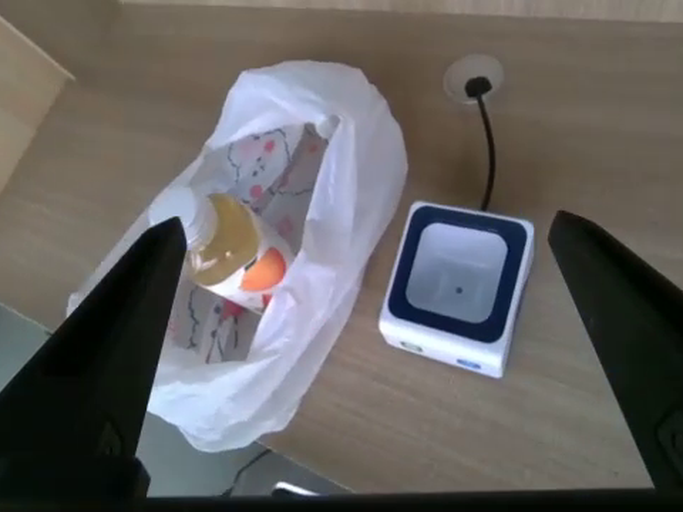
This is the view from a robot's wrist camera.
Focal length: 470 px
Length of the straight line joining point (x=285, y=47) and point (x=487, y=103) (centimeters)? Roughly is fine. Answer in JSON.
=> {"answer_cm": 26}
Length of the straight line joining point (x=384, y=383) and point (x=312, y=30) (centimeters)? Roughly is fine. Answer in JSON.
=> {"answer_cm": 42}
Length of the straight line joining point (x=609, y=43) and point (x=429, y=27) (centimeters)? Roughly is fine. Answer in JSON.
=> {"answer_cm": 18}
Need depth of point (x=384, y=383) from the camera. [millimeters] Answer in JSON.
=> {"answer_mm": 389}
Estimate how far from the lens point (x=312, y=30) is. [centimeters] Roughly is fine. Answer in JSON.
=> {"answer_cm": 56}
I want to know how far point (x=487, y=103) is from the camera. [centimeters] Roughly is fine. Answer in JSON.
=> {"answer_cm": 45}
